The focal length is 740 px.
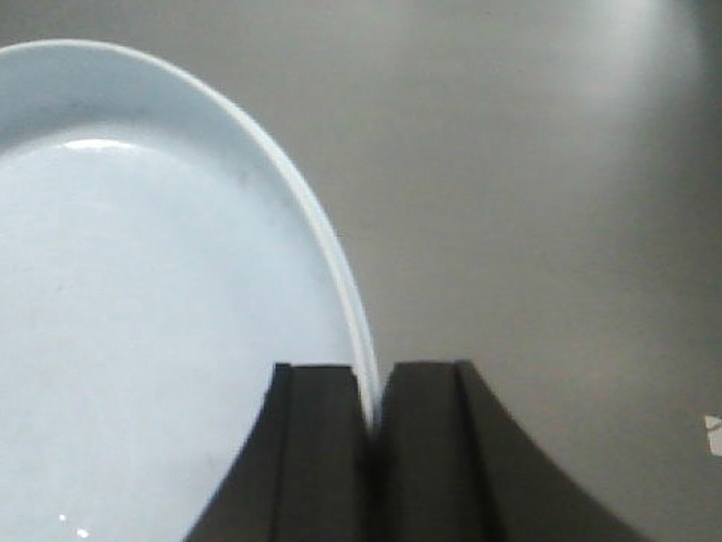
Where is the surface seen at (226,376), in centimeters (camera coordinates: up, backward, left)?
(-2.2, -16.1, 2.8)

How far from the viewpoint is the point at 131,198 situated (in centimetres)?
17.8

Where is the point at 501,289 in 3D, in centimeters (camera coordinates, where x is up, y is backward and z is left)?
(-3.5, -141.7, -26.8)

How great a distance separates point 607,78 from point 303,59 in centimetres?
79.9

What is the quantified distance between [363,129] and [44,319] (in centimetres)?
160.8

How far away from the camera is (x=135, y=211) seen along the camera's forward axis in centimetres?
17.7

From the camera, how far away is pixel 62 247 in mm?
182

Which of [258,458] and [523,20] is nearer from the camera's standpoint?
[258,458]

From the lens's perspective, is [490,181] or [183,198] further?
[490,181]

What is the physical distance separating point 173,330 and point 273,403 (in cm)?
7.2

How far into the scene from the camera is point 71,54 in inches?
6.78

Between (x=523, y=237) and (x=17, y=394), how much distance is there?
139.9cm

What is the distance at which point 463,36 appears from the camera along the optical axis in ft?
6.674

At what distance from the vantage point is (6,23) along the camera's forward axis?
205.8cm

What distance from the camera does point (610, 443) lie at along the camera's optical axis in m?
1.208

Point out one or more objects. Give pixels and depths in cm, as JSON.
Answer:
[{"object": "pale bluish-white plate", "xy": [87, 331], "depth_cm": 17.7}]

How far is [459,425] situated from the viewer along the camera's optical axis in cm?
10.0

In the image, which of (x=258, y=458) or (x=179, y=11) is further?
(x=179, y=11)
